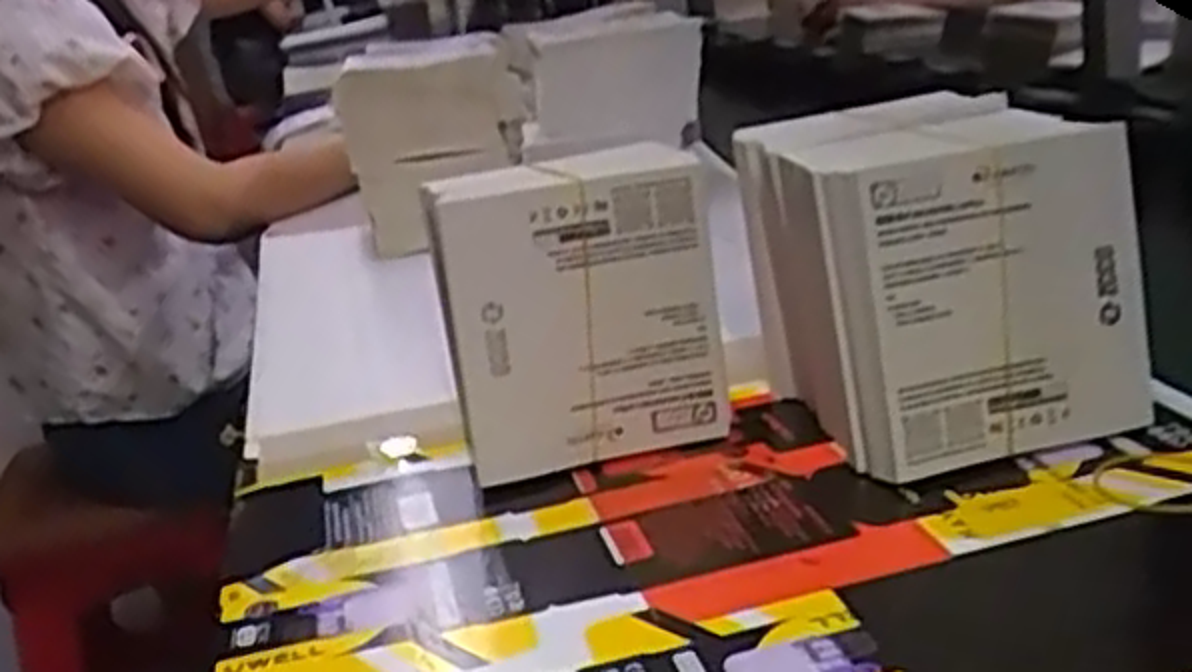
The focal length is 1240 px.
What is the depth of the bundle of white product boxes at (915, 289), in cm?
55.0
